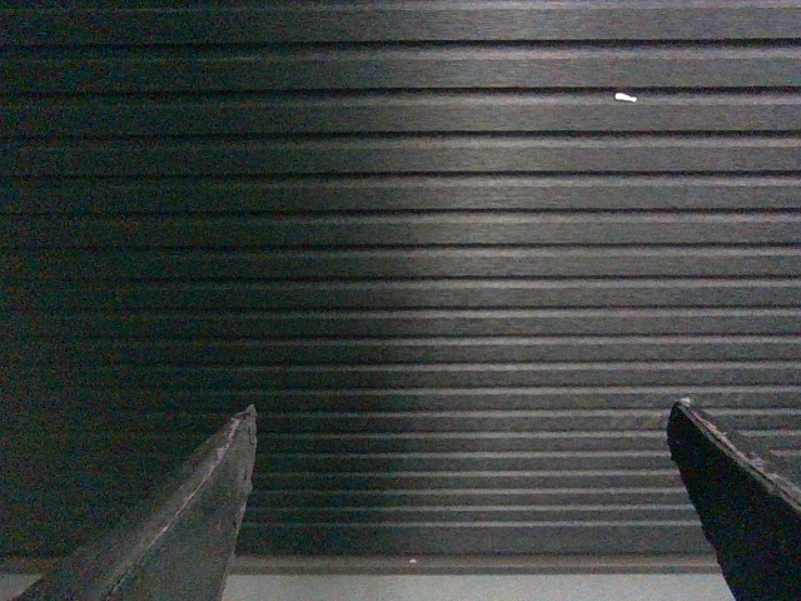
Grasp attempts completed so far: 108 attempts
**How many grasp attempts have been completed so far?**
108 attempts

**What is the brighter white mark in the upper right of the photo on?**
It is on the dark surface with horizontal slats.

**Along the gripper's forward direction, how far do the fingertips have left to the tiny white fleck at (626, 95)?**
8.4 inches.

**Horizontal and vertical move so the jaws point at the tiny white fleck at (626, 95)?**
4.0 inches right / 1.4 inches up.

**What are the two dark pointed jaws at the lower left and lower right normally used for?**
Gripping and holding objects

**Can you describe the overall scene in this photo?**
A dark surface with horizontal ridges, like a shutter or slatted panel, fills most of the view, brighter on the right and darker on the left. Two gripper fingers reach in from the bottom corners, and a pale strip runs along the bottom edge. Apart from a couple of white specks, there is little else to see.

